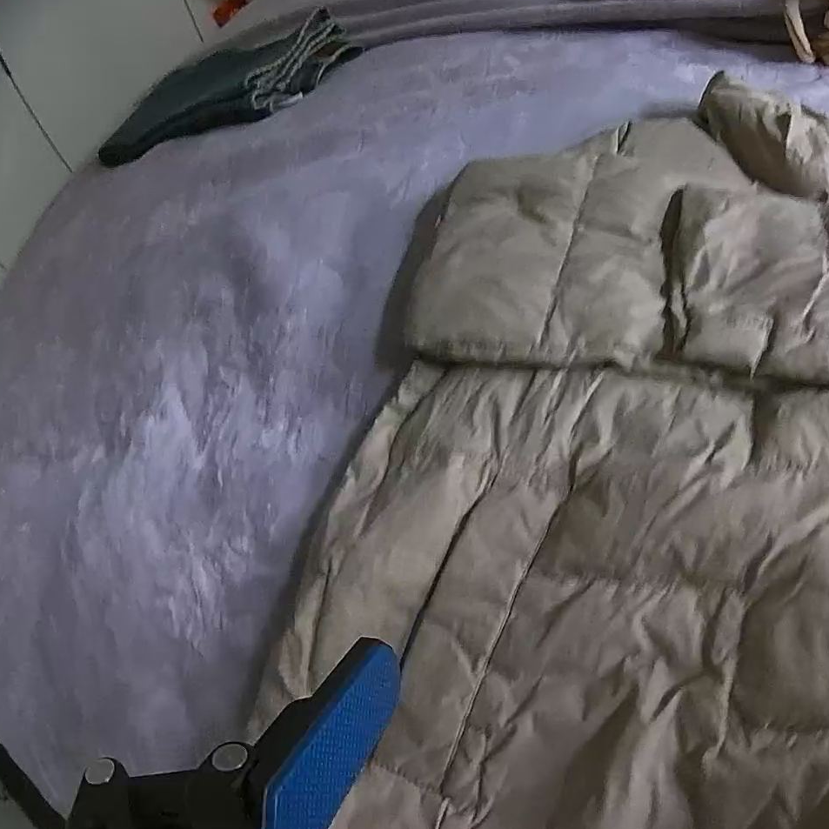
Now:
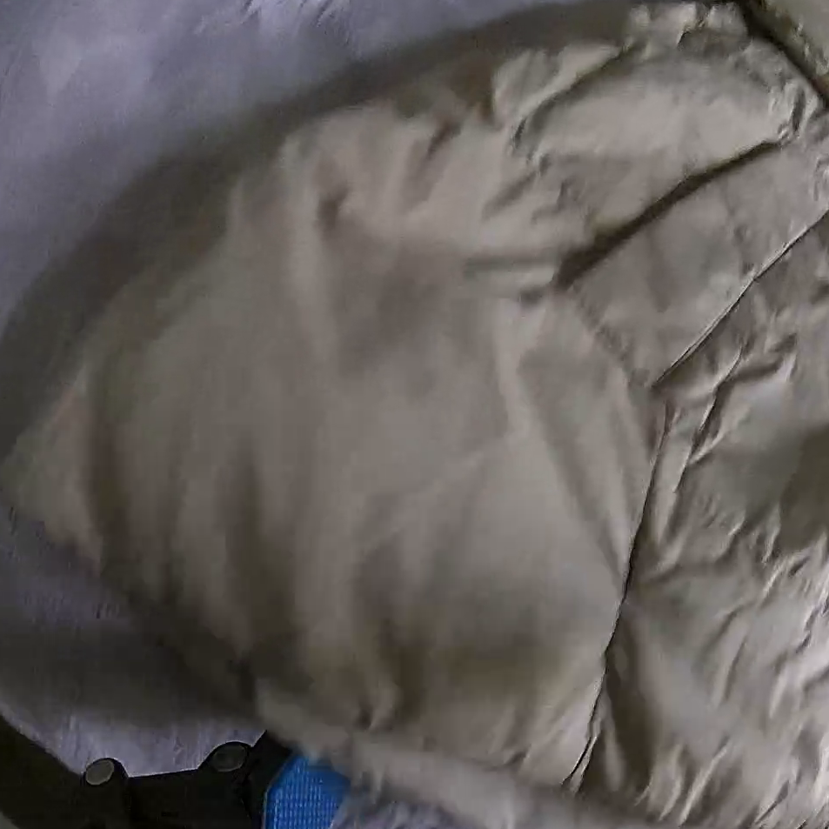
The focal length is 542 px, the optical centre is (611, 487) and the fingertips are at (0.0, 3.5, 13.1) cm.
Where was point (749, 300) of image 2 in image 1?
[485, 688]
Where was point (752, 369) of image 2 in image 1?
[495, 746]
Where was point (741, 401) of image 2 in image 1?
[497, 770]
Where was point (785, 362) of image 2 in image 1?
[525, 719]
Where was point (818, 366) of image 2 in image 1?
[566, 695]
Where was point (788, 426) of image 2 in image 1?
[541, 767]
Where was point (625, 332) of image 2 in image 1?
[410, 767]
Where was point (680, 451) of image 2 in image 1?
[462, 823]
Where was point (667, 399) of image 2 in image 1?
[447, 793]
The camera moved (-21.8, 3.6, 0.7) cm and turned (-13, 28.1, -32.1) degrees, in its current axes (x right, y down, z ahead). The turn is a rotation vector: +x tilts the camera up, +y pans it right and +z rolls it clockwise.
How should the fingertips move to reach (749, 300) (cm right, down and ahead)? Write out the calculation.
Match in image 1: (485, 688)
Lens distortion: too large to triangulate
Depth: about 14.1 cm
Right of the camera: about 3.8 cm
Down from the camera: about -5.2 cm
From the fingertips = (right, down, depth) - fingertips = (3.8, -5.2, 14.1) - (0.0, 3.5, 13.1) = (3.8, -8.7, 1.0) cm
Between the fingers? no
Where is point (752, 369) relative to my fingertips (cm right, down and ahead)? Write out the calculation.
Match in image 1: (495, 746)
Lens distortion: too large to triangulate
Depth: about 14.0 cm
Right of the camera: about 3.8 cm
Down from the camera: about -3.2 cm
From the fingertips = (right, down, depth) - fingertips = (3.8, -3.2, 14.0) - (0.0, 3.5, 13.1) = (3.8, -6.7, 0.9) cm
Between the fingers? no
